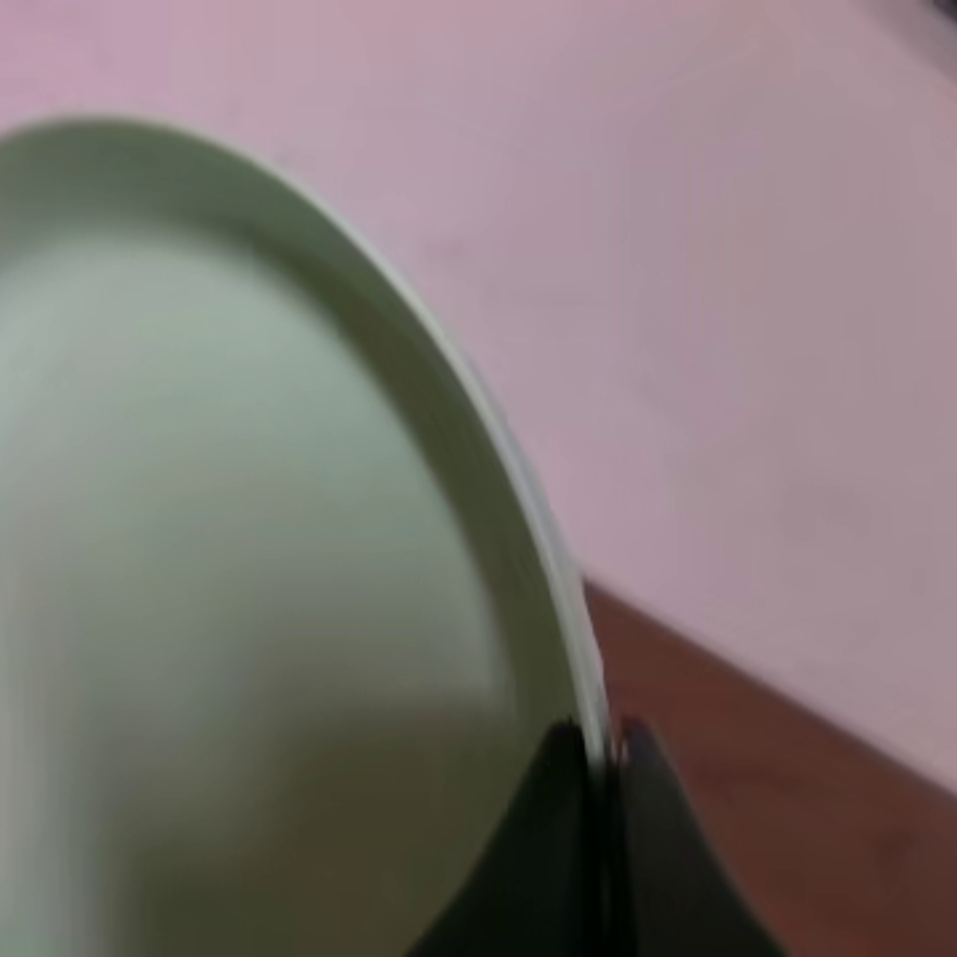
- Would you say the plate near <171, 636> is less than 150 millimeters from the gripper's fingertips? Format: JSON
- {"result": true}
